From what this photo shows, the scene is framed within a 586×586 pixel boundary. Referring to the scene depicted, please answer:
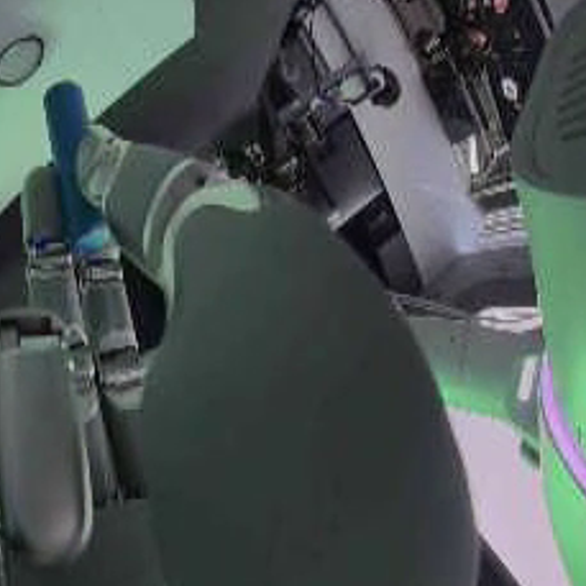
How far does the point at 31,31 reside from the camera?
0.082m

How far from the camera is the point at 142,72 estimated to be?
18.2 centimetres

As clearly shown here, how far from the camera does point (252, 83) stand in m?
0.413

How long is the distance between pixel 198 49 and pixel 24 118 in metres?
0.139

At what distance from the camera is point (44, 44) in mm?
93

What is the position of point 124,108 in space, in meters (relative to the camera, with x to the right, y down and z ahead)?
(-0.111, -0.105, 0.205)

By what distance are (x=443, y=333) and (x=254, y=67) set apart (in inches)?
13.71

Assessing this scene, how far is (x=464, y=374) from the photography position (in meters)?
0.418

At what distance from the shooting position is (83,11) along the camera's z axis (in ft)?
0.323

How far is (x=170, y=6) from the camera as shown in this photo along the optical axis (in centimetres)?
14.6

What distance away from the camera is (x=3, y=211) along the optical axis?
0.172 meters

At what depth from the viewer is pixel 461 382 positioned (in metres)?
0.420

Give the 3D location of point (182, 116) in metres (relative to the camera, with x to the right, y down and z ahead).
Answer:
(-0.105, -0.146, 0.321)

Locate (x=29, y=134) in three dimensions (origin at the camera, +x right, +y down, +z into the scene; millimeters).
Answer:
(-129, -68, 131)
